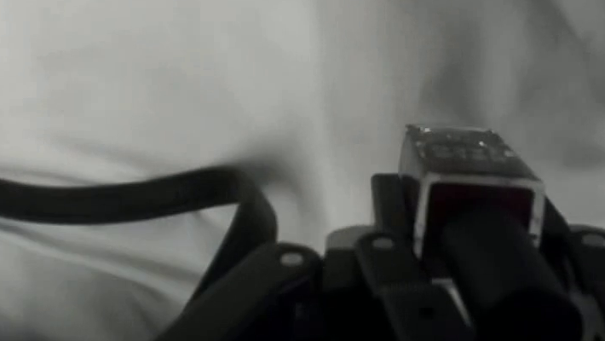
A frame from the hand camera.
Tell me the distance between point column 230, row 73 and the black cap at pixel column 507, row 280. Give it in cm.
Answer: 13.9
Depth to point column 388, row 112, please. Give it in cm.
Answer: 21.6
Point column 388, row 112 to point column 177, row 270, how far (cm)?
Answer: 10.4
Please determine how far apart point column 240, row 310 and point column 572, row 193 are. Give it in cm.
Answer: 14.9
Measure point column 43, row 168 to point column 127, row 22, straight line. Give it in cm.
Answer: 7.0
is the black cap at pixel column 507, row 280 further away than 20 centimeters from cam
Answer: nope
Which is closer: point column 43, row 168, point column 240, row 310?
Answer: point column 240, row 310
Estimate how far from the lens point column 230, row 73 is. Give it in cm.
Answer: 22.3
